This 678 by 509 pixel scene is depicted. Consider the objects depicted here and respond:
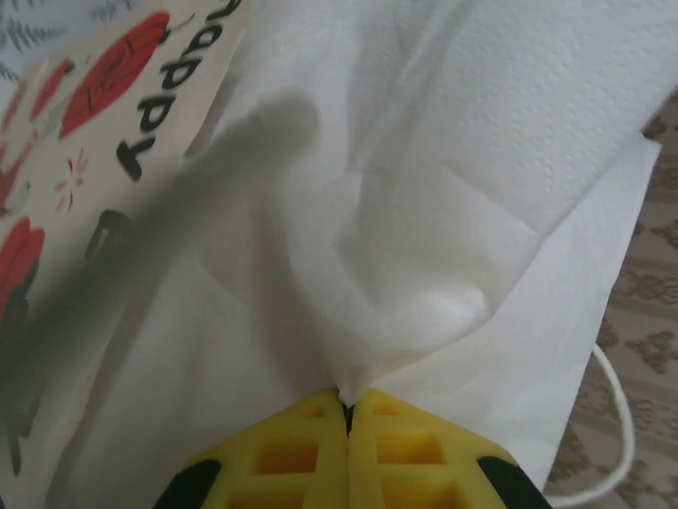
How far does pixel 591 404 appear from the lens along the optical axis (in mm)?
473

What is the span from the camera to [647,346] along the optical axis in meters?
0.46

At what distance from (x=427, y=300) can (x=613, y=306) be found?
52.0cm

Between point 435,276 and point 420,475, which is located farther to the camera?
point 435,276

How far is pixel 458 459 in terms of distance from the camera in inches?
2.44

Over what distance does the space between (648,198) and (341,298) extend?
582 mm

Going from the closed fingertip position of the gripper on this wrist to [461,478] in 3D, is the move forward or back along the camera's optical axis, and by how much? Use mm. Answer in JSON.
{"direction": "back", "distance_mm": 36}

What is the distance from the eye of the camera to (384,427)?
2.84 inches

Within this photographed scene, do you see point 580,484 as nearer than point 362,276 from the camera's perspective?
No

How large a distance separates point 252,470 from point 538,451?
0.09 meters

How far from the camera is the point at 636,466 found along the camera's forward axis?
0.43 metres

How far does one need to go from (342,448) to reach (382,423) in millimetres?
10

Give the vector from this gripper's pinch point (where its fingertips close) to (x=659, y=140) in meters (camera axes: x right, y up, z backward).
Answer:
(0.410, 0.183, -0.436)

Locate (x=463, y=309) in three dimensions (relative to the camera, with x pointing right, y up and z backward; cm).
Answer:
(2.4, -1.1, -8.0)

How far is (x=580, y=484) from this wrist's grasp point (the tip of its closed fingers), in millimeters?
497

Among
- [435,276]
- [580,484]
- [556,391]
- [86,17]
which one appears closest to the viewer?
[435,276]

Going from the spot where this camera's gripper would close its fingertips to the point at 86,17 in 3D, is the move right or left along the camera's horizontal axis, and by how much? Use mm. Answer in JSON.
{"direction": "left", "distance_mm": 185}

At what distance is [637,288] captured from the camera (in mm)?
487

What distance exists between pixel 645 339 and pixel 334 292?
1.728 ft

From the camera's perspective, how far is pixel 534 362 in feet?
0.37

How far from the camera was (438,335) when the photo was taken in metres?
0.08

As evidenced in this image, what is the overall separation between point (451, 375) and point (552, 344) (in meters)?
0.03

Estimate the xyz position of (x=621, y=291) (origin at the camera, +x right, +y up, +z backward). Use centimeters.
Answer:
(33.8, -4.5, -49.5)

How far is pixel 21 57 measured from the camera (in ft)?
0.88

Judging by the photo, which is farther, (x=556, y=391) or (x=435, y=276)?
(x=556, y=391)

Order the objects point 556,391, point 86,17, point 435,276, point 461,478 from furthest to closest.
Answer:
1. point 86,17
2. point 556,391
3. point 435,276
4. point 461,478

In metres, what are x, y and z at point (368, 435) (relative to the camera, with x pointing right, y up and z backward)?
(0.004, -0.031, -0.070)
